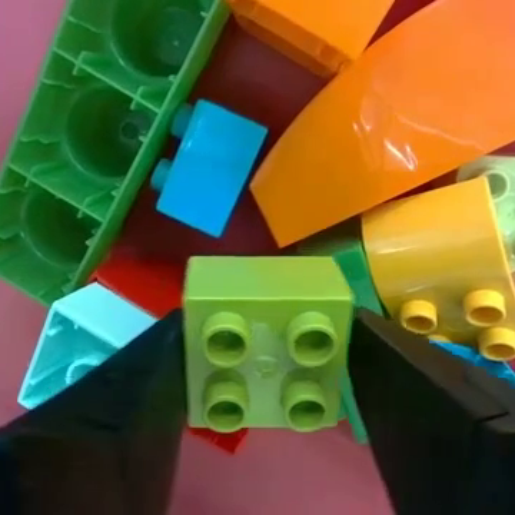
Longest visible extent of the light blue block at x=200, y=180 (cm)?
3.2
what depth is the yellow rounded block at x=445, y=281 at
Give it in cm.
11.7
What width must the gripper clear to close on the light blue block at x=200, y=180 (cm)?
1.9
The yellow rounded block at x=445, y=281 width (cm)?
3.1
